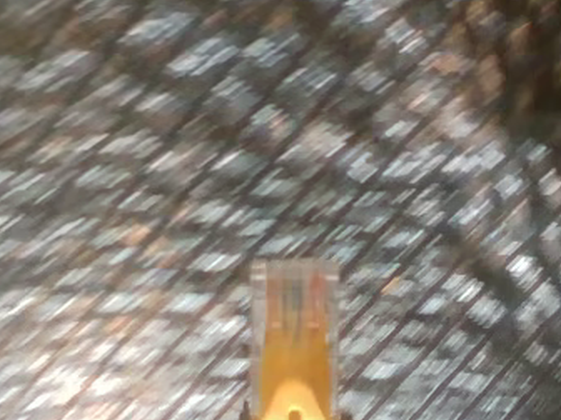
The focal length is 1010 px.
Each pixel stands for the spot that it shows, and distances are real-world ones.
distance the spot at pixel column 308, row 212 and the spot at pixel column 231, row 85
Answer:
Roughly 1.2 inches.
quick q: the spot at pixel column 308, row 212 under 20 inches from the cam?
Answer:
Yes.
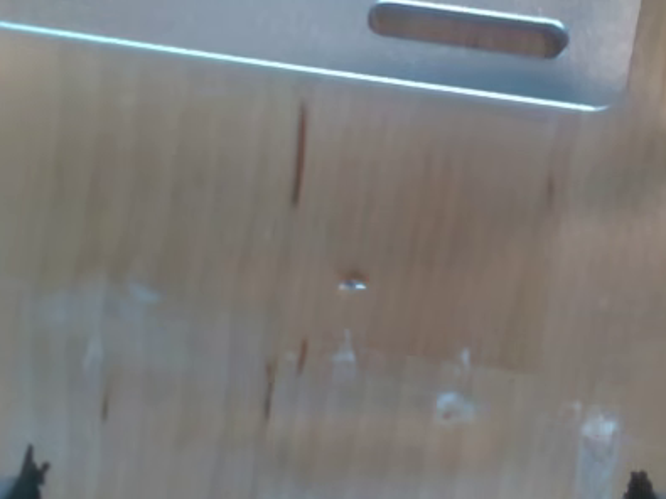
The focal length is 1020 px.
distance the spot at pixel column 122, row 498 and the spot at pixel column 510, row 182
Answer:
Roughly 3.4 inches.
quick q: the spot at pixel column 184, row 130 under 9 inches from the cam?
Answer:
Yes.
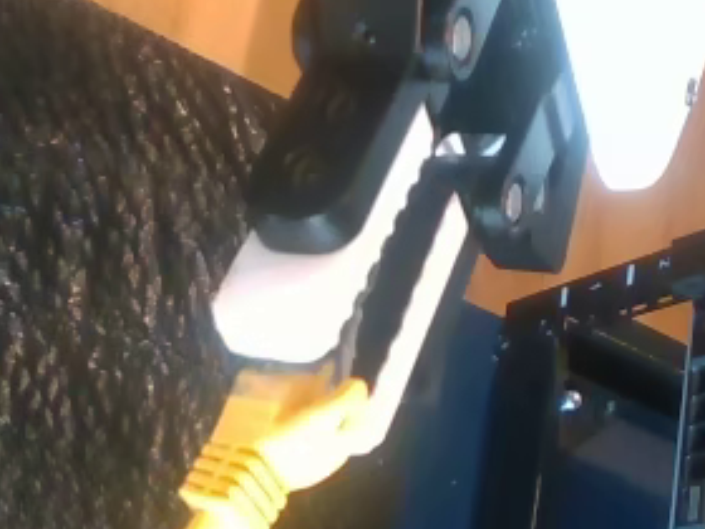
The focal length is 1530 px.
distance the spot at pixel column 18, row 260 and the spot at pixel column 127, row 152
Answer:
Roughly 2.5 inches.
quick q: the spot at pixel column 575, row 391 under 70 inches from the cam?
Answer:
Yes.
